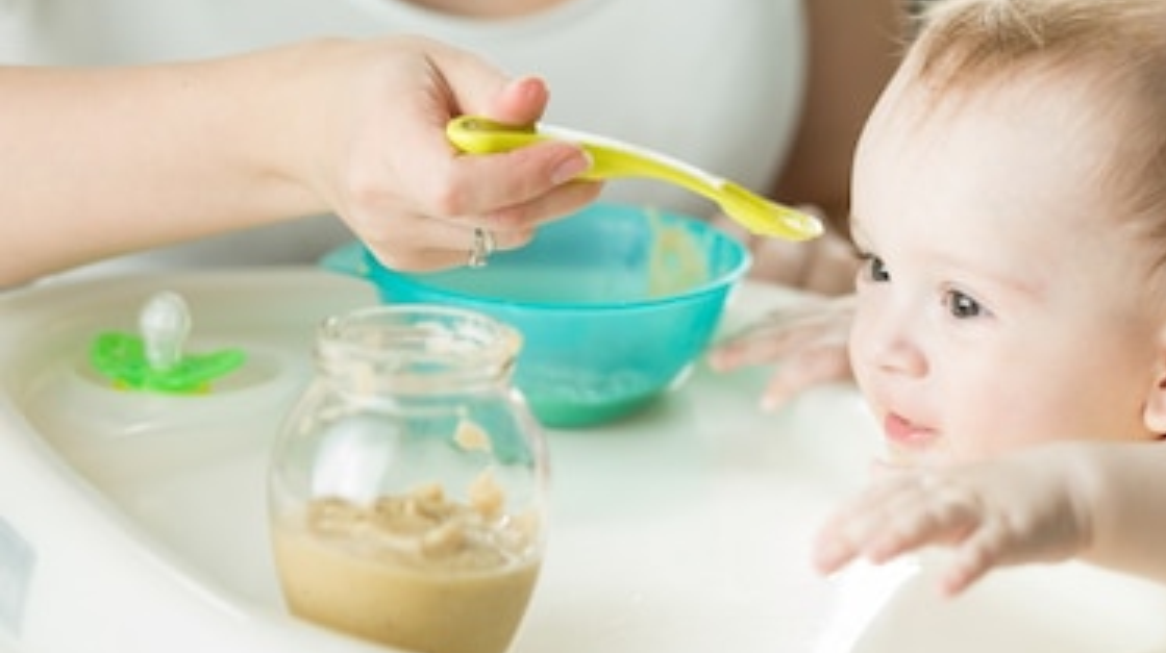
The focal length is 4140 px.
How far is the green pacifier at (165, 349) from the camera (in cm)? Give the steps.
Endpoints: (93, 369), (186, 302)
True size ≈ 3.5 cm
Apparent size = √((186 − 93)² + (369 − 302)²) = 115 px
Depth = focal length × true size / apparent size = 4140 × 3.5 / 115 = 126.0 cm
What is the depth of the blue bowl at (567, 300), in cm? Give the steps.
Endpoints: (380, 301), (739, 241)
True size ≈ 11.4 cm
Apparent size = √((739 − 380)² + (301 − 241)²) = 364 px
Depth = focal length × true size / apparent size = 4140 × 11.4 / 364 = 129.7 cm
